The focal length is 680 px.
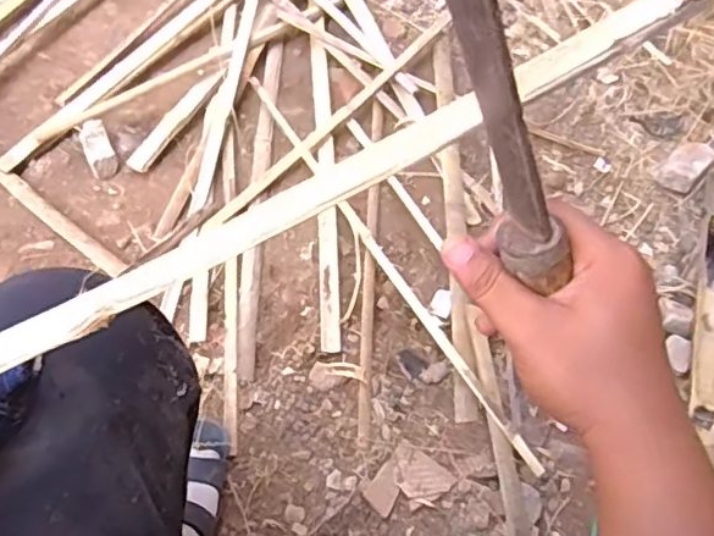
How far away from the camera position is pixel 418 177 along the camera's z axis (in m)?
1.142

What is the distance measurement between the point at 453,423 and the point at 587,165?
22.42 inches

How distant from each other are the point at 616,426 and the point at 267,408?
25.24 inches

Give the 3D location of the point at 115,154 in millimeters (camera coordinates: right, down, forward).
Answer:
(-378, -177, 1059)

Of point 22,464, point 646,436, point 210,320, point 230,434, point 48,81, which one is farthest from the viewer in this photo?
point 48,81

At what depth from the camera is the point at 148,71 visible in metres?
1.174

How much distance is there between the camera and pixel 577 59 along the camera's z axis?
339 mm

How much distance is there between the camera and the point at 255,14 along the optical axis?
1219 mm

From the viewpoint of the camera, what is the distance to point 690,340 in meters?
1.004

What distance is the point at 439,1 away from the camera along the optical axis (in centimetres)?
138.8

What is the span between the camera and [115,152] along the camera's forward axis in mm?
1063

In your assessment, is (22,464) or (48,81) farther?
(48,81)

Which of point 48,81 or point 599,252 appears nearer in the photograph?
point 599,252

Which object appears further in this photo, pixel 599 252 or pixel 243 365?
pixel 243 365

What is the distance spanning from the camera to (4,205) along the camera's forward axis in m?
1.014

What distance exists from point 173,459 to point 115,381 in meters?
0.071

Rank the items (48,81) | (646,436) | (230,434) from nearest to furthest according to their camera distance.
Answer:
(646,436), (230,434), (48,81)

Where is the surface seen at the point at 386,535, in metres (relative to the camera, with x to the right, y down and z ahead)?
(0.035, 0.326, 0.830)

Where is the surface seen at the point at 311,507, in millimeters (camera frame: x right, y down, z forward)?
(-54, 287, 812)

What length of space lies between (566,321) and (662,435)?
0.062 metres

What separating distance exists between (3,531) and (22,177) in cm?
75.3

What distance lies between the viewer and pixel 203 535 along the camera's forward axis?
73.2 centimetres

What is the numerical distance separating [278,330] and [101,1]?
2.501 feet
